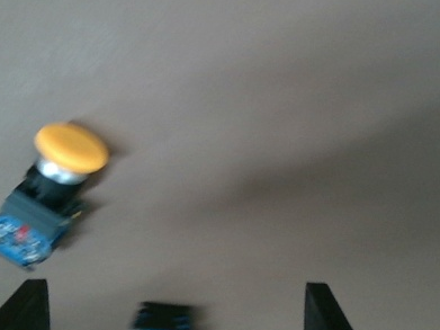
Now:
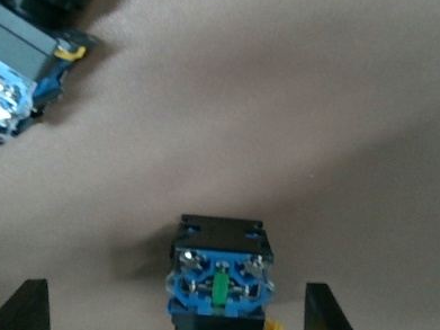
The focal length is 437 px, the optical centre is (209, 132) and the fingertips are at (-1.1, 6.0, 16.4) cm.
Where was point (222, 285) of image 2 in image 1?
out of view
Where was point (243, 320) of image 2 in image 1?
out of view
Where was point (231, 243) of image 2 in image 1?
[164, 325]
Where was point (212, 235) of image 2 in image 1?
[154, 319]
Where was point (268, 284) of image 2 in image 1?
out of view
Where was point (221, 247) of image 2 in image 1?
[157, 328]
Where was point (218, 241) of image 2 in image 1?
[157, 323]
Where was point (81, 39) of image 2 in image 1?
[77, 207]
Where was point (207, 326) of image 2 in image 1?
out of view
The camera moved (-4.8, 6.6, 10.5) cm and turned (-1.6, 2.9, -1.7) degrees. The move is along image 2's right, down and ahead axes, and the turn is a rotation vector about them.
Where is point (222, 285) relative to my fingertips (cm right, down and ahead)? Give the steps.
In image 1: out of view, so can't triangulate
Estimated depth ≈ 14.2 cm
Right of the camera = (x - centre x) * depth / focal length = (222 - 209) * 14.2 / 437 = 0.4 cm
Down from the camera = (y - centre y) * depth / focal length = (285 - 132) * 14.2 / 437 = 5.0 cm
Offset = (right, down, depth) - fingertips = (0.4, 5.0, 14.2) - (-1.1, 6.0, 16.4) = (1.5, -1.0, -2.2) cm
If I closed now, would that point be between the fingertips? maybe
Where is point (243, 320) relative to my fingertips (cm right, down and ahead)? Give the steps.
In image 1: out of view, so can't triangulate
Estimated depth ≈ 14.5 cm
Right of the camera = (x - centre x) * depth / focal length = (243 - 209) * 14.5 / 437 = 1.1 cm
Down from the camera = (y - centre y) * depth / focal length = (320 - 132) * 14.5 / 437 = 6.2 cm
Offset = (right, down, depth) - fingertips = (1.1, 6.2, 14.5) - (-1.1, 6.0, 16.4) = (2.2, 0.2, -1.9) cm
If I closed now, would that point be between the fingertips? maybe
